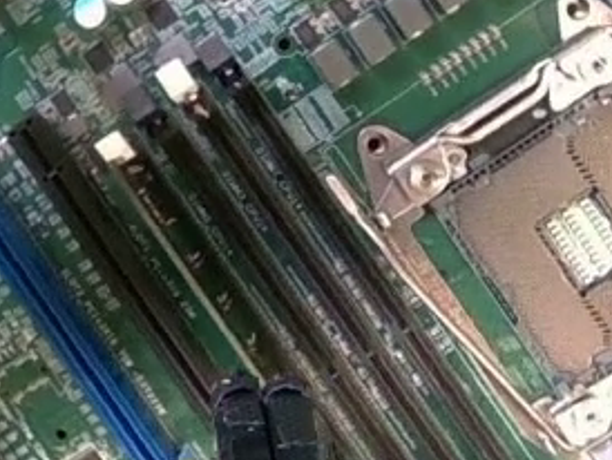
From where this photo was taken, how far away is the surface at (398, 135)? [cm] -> 21.5
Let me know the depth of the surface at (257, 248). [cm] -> 21.4
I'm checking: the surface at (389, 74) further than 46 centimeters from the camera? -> no
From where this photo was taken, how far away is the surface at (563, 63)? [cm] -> 21.0
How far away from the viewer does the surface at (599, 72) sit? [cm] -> 21.1
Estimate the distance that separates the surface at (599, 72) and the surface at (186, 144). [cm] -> 9.8
